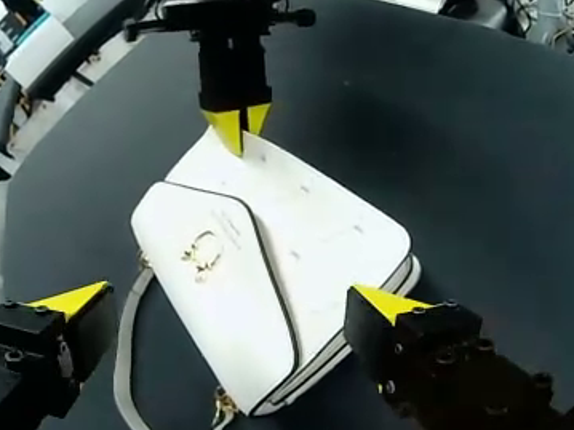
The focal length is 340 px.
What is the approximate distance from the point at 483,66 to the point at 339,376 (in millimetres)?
295

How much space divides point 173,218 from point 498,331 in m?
0.242

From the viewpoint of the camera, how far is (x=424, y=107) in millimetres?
275

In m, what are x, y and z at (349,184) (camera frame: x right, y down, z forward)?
(0.051, -0.024, 0.271)

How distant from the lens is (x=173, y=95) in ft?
1.481

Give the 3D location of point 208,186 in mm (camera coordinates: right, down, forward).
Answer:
(-59, -21, 250)

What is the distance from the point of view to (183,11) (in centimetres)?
17.5

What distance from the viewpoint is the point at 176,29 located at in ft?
0.603

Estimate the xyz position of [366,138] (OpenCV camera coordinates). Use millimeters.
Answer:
(71, -65, 285)

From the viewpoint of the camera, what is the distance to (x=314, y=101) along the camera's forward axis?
0.332 metres

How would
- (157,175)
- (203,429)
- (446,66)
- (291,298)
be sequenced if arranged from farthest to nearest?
1. (157,175)
2. (446,66)
3. (203,429)
4. (291,298)

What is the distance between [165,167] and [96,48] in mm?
1208

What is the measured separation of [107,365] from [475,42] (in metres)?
0.489

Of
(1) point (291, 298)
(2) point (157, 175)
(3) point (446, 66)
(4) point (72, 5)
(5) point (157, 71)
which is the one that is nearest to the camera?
(1) point (291, 298)

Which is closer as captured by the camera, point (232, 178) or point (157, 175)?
point (232, 178)

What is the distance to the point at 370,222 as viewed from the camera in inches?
7.11

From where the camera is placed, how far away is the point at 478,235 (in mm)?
209

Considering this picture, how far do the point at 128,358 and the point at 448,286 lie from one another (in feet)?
0.863

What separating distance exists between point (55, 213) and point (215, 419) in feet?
1.327

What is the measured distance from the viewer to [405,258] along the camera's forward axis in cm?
16.6

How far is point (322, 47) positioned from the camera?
372 millimetres

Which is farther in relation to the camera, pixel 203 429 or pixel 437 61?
pixel 437 61
